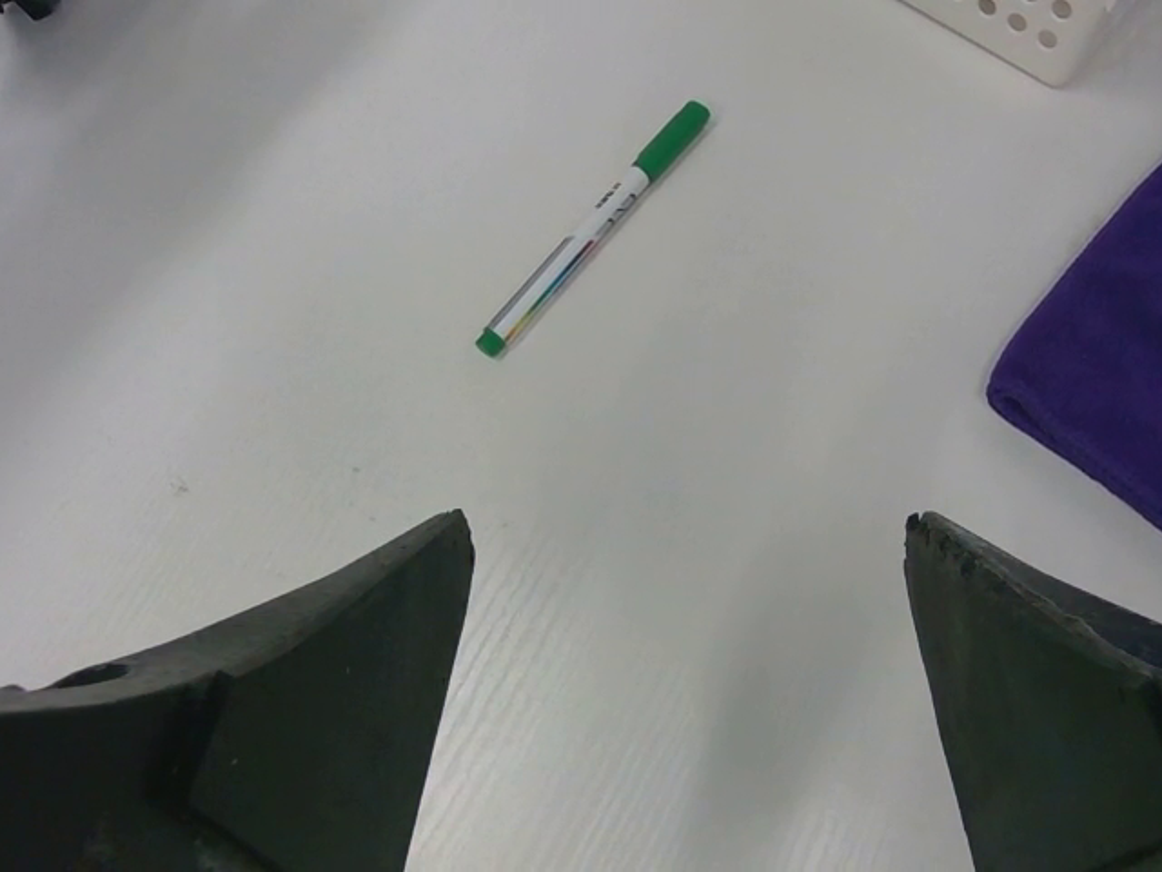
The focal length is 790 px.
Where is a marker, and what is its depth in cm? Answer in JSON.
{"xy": [502, 335], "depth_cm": 30.4}
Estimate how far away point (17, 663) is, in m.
0.28
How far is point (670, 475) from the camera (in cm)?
29.0
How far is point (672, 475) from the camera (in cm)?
29.0
